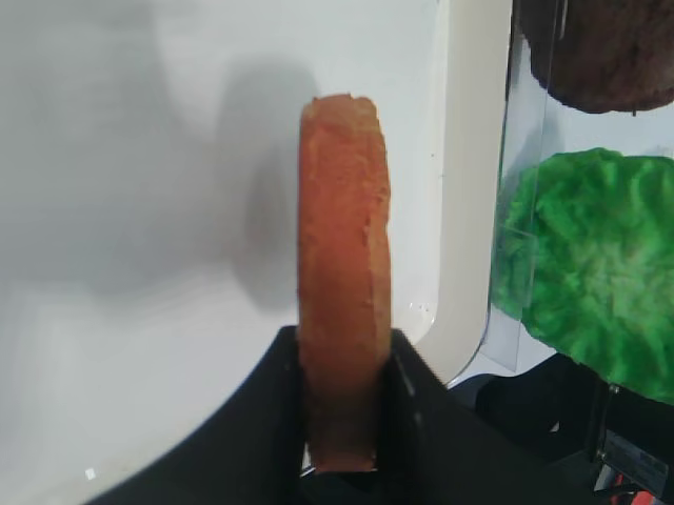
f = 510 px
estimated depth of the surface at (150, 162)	15.8 cm
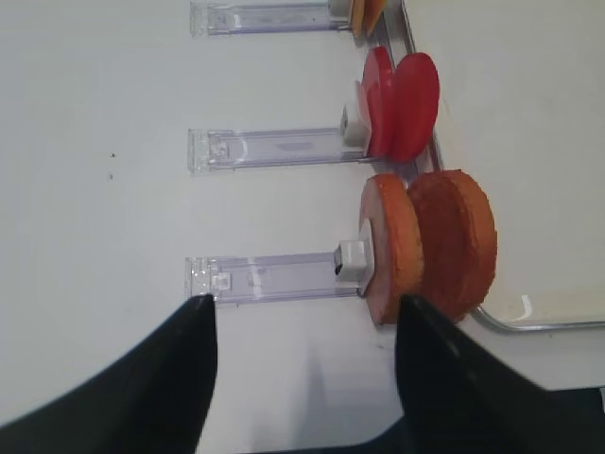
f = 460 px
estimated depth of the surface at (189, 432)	9.7 cm
